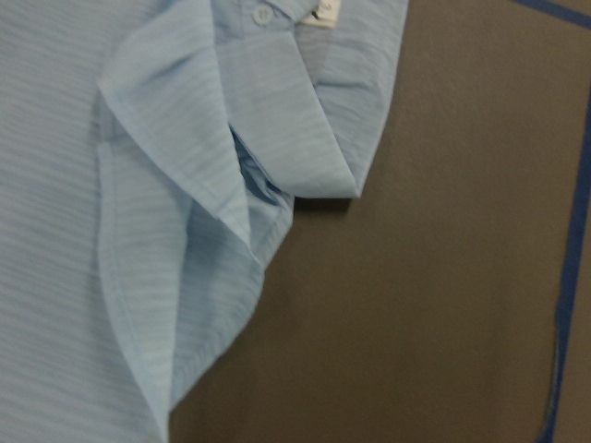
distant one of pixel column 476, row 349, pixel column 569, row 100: pixel column 569, row 100
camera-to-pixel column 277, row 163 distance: 0.22 meters
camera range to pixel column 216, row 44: 0.24 meters
